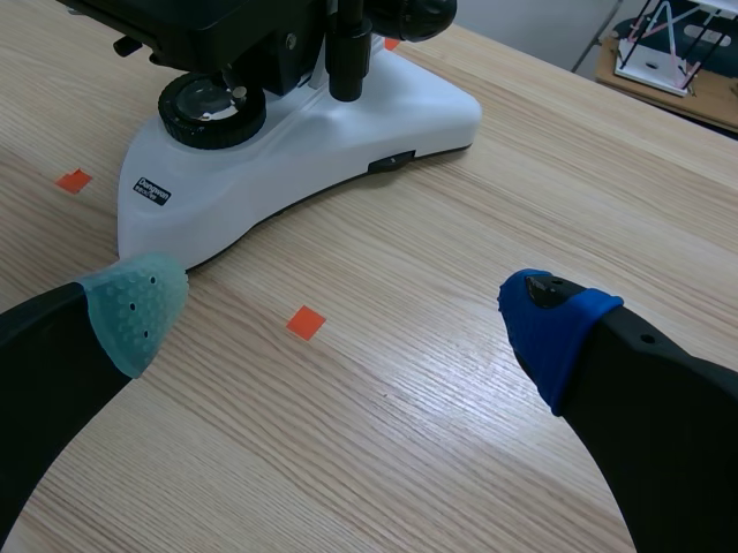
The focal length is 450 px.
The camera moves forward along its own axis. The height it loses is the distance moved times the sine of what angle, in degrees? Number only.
60
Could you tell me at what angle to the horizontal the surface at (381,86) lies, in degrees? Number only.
7
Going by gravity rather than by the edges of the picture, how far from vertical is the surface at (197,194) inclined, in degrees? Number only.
67
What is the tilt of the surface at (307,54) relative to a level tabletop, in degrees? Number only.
82
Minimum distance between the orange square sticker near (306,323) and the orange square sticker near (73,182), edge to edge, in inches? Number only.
7.7
